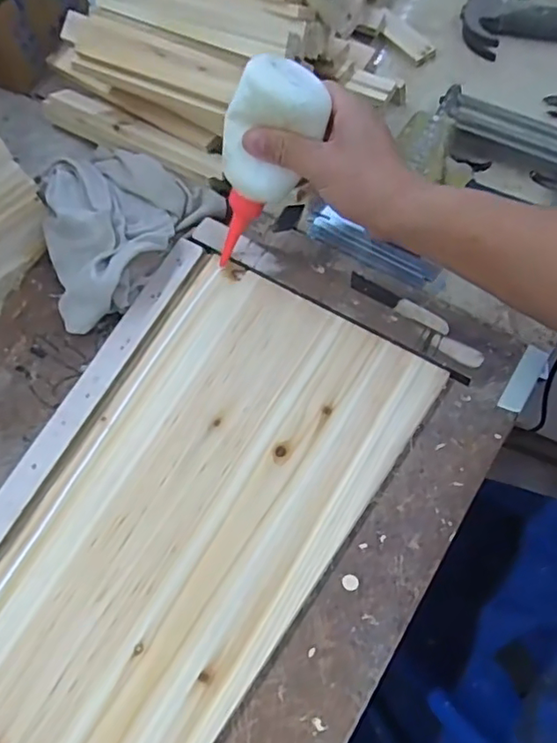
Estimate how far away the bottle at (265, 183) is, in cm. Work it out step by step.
Edges: (304, 66), (220, 265)
True span ~ 17.3 cm
Span in pixels = sqrt((304 - 220)**2 + (265 - 66)**2) = 216 px
Focal length ~ 560 px
Distance from the camera = focal length * true span / span in pixels = 560 * 17.3 / 216 = 44.9 cm
